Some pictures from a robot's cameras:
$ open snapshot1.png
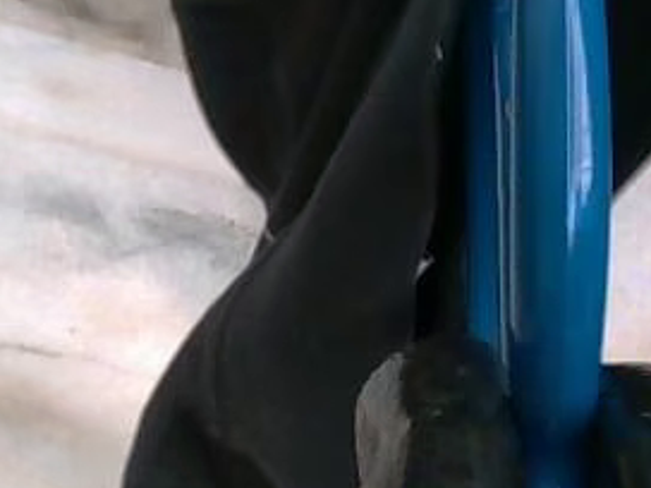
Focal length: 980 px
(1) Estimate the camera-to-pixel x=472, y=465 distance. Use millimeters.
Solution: 69 millimeters.
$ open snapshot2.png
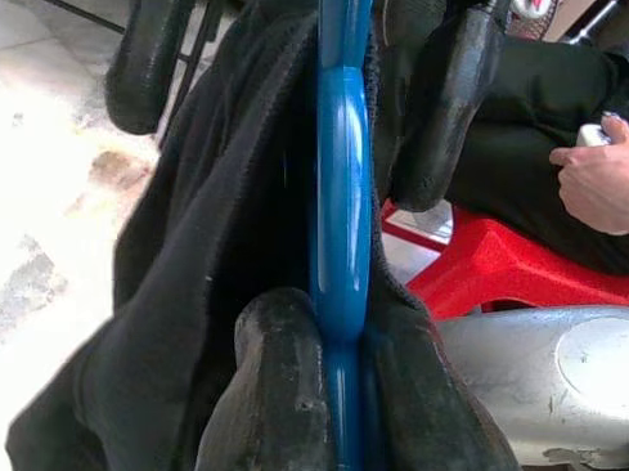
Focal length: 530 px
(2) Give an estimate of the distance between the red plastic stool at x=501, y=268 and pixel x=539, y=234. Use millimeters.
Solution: 68 millimeters.
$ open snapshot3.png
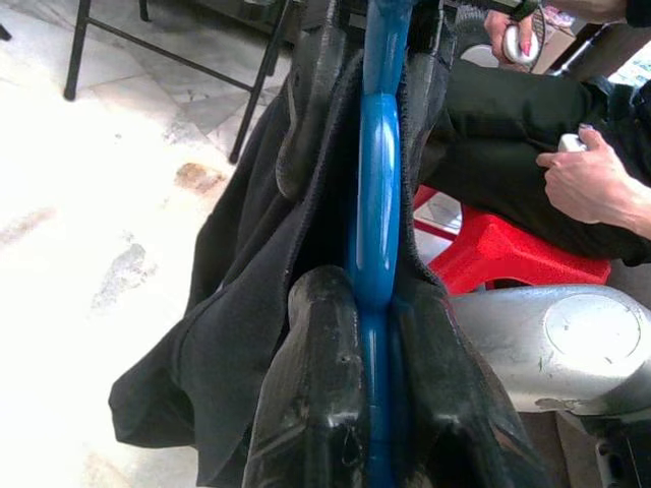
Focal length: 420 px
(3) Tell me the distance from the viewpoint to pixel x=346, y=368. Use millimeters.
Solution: 61 millimeters.
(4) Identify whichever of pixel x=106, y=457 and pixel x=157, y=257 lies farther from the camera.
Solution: Pixel x=157, y=257.
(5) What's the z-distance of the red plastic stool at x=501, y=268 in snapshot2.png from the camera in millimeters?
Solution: 709 millimeters.
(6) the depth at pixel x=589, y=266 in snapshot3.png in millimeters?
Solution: 705 millimeters.
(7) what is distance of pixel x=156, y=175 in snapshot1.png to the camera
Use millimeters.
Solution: 927 millimeters.
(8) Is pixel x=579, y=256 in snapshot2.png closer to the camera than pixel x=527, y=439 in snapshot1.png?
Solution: No.
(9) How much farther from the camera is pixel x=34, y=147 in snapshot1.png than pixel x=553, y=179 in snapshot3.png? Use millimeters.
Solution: 334 millimeters.
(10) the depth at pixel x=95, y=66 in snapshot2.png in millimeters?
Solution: 1106 millimeters.
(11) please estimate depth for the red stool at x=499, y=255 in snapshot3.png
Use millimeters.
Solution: 695 millimeters.
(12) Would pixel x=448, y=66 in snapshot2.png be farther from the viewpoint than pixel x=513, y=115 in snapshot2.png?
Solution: No.
